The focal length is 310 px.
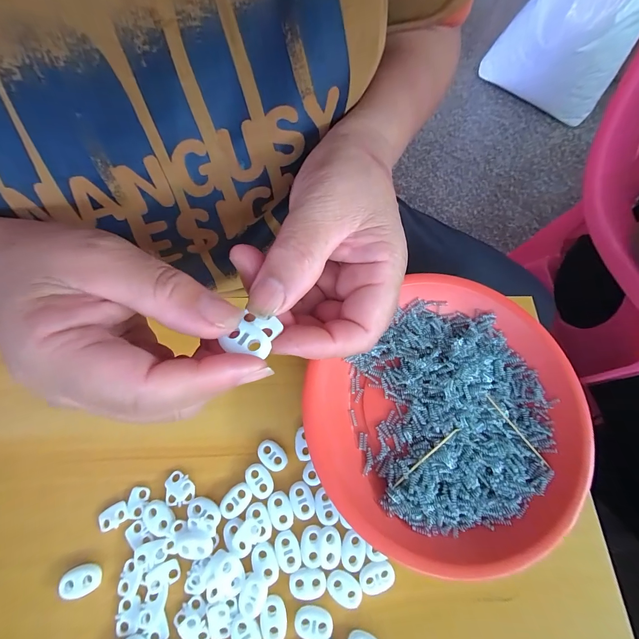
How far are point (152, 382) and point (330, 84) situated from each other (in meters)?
0.161

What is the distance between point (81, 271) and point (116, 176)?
0.070 m

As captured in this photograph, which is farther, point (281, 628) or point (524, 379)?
point (524, 379)

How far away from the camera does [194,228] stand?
0.181m

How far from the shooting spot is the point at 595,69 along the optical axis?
3.376 feet

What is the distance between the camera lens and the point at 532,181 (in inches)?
42.07

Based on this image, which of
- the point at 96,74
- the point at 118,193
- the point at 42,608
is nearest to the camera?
the point at 96,74

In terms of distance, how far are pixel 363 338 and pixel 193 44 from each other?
0.511 ft

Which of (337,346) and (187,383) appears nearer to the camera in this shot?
(187,383)

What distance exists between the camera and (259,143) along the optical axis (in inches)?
6.51

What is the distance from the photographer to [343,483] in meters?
0.196

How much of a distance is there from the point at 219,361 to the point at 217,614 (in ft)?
0.576

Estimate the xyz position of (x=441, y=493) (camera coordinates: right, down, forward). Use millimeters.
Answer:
(81, 114, 204)

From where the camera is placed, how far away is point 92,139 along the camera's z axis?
14.0 cm

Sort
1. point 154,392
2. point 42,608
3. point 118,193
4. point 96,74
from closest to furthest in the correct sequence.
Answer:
point 154,392 < point 96,74 < point 118,193 < point 42,608

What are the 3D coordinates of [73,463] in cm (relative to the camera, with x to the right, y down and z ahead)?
(-16.7, 9.8, 21.0)

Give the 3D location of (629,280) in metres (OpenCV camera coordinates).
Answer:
(0.352, -0.045, 0.351)

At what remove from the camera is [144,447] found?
215 mm

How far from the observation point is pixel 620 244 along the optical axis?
36.5 centimetres

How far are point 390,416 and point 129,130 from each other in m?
0.229

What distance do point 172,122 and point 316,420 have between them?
0.611ft

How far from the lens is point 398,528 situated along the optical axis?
0.192 m

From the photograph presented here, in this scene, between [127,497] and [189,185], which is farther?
[127,497]
